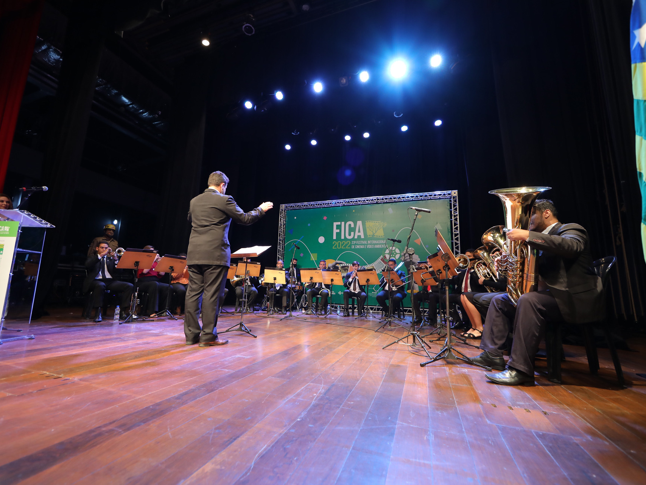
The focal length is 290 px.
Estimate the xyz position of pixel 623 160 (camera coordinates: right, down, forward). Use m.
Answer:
(2.60, -0.71, 2.58)

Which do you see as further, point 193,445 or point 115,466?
point 193,445

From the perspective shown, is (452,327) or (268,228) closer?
(452,327)

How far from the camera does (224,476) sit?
0.91 metres

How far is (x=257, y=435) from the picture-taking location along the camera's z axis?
47.0 inches

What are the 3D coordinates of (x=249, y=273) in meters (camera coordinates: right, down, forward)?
(-1.70, 0.70, 6.49)

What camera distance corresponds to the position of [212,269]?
303 cm

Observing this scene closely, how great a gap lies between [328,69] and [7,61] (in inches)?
218

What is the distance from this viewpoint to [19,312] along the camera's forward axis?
382 centimetres

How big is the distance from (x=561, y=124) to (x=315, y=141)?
284 inches

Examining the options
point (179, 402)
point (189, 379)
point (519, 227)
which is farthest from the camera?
point (519, 227)

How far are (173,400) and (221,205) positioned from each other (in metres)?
2.03

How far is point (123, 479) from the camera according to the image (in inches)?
33.8

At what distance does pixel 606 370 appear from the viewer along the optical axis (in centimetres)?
273

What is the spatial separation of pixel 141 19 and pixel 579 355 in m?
8.54

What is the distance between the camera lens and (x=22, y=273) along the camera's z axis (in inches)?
137

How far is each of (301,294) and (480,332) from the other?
5.61 metres

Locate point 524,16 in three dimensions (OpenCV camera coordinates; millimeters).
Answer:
(3202, -3607, 4676)

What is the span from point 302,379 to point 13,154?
10.0 meters

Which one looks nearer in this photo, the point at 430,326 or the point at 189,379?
the point at 189,379

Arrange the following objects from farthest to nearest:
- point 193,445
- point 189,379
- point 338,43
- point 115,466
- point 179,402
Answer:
point 338,43 > point 189,379 > point 179,402 > point 193,445 > point 115,466

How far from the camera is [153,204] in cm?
1079

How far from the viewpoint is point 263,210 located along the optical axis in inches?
124
